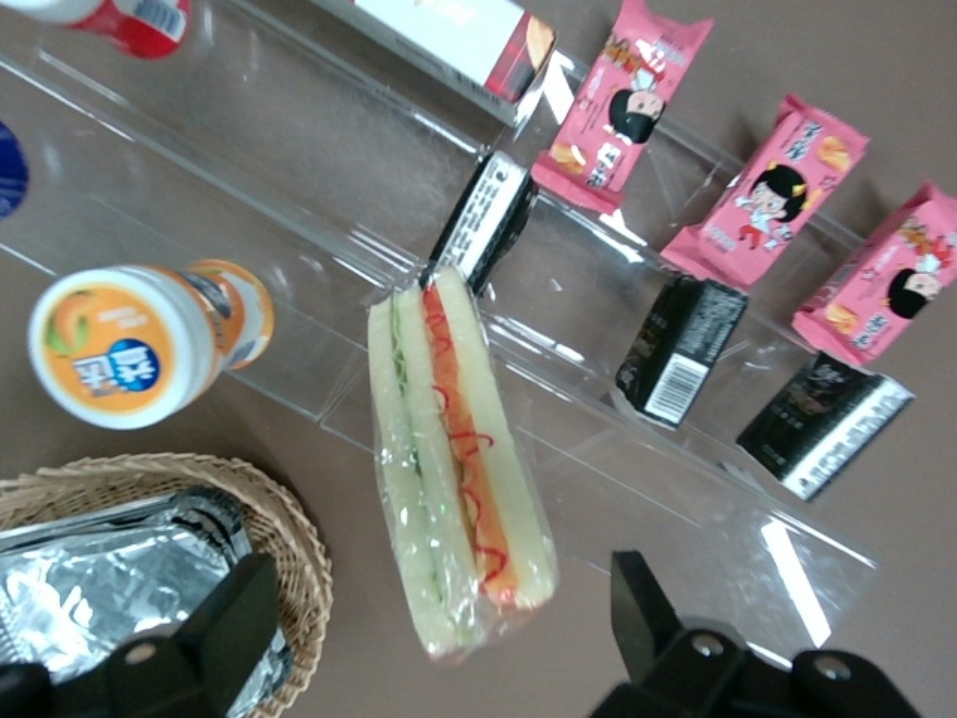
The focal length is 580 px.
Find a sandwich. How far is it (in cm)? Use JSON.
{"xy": [453, 471], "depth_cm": 20.6}
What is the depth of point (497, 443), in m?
0.21
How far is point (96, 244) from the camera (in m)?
0.41
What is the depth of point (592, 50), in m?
0.38
